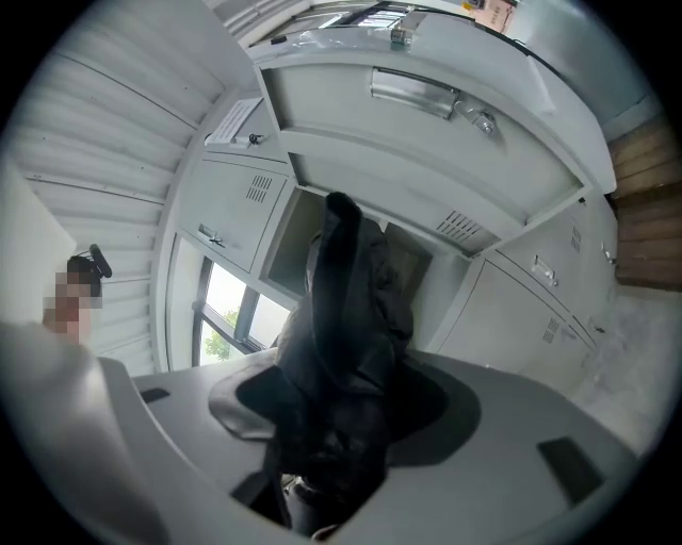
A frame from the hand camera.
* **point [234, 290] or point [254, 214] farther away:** point [234, 290]
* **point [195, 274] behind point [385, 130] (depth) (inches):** 44
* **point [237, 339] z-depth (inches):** 50
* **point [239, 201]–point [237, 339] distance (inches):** 55
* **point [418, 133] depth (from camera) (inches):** 6
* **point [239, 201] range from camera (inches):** 15
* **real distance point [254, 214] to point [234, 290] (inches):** 49
